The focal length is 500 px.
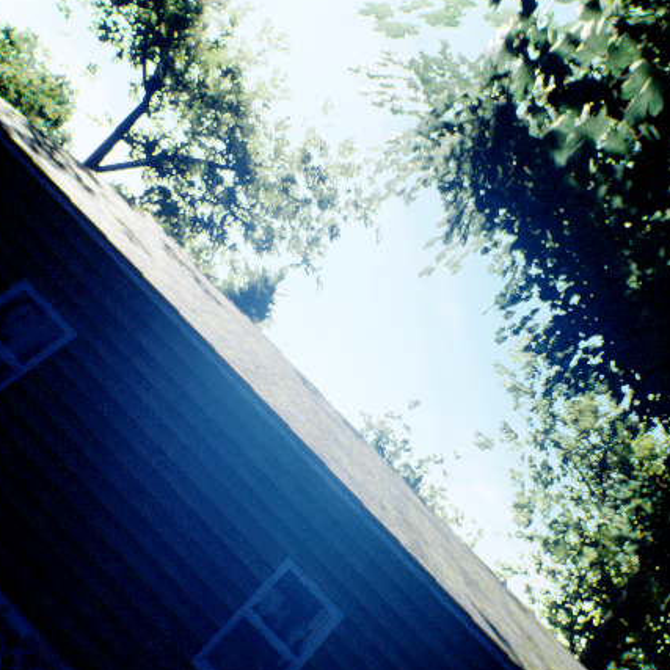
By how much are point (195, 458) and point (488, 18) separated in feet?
26.1

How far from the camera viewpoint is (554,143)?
782cm

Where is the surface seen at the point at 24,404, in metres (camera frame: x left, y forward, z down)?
(3.84, 6.33, 0.88)

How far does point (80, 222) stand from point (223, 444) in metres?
3.16

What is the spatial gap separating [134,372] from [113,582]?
2.57m

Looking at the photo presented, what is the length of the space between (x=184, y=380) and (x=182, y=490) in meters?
1.43

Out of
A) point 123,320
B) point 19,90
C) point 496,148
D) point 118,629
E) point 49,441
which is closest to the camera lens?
point 118,629

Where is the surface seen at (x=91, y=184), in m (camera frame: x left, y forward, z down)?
(3.96, 8.54, -2.43)

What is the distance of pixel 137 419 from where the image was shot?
6.51 m

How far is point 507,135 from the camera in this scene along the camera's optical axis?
28.9ft

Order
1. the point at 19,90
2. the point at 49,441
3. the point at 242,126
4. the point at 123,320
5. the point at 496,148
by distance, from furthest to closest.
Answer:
the point at 19,90 > the point at 242,126 > the point at 496,148 > the point at 123,320 > the point at 49,441

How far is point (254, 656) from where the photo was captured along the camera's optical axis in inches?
567

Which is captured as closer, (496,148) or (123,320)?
(123,320)

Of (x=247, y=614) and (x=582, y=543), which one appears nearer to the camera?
(x=247, y=614)

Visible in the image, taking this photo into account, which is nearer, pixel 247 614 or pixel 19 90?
pixel 247 614

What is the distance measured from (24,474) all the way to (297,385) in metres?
4.70

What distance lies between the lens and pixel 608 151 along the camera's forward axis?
22.7 ft

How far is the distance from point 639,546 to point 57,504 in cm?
1000

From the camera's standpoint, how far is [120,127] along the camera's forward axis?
22.7m

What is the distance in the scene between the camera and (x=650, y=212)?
6376 millimetres

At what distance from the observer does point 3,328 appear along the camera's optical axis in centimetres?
1070

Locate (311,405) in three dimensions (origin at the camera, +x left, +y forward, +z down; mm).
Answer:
(404, 8810, 1268)

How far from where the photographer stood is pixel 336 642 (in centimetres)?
609
